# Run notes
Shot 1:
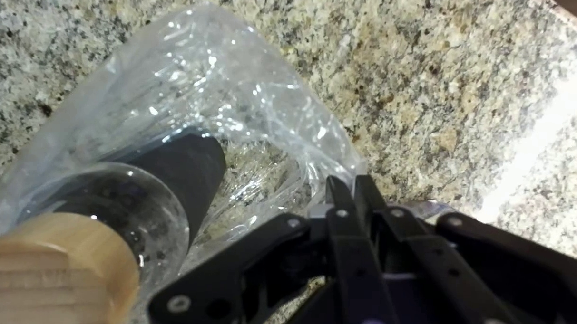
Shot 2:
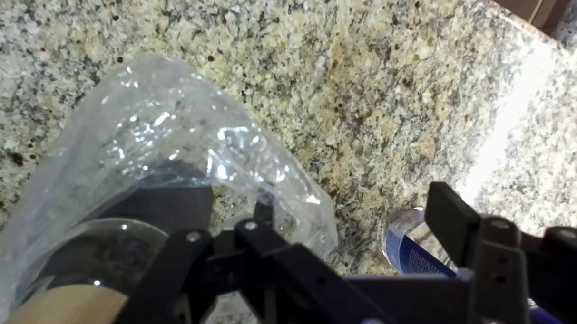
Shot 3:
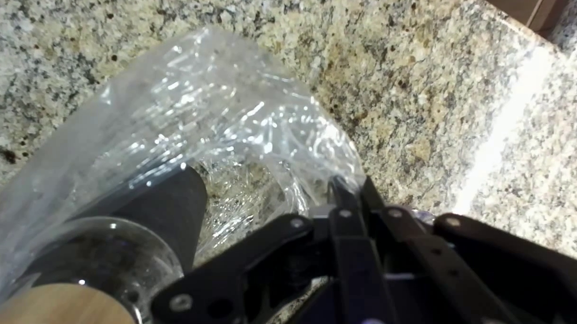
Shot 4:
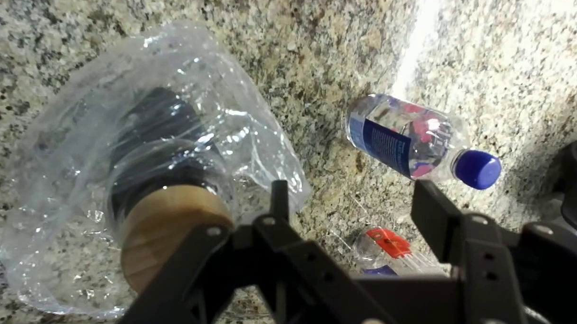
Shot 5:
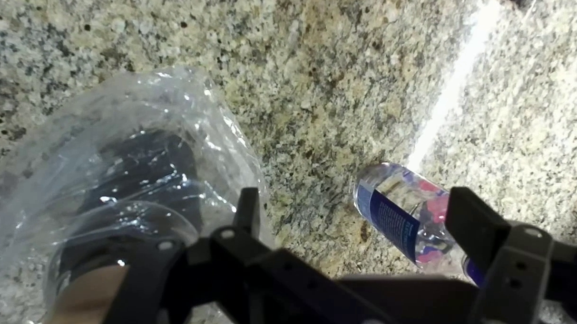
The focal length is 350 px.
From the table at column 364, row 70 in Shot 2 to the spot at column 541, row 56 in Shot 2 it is 191 mm.
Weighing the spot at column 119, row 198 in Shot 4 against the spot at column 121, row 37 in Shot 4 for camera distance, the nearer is the spot at column 119, row 198 in Shot 4.
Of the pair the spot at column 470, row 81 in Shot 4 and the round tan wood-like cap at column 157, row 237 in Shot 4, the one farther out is the spot at column 470, row 81 in Shot 4.
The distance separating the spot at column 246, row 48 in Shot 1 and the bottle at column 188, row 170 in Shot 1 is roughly 143 mm.
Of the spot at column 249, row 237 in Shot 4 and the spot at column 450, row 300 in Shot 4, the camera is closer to the spot at column 450, row 300 in Shot 4.
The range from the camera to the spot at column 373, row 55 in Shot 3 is 330 mm.
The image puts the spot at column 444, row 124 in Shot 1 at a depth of 339 mm.
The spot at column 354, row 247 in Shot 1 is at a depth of 100 mm.
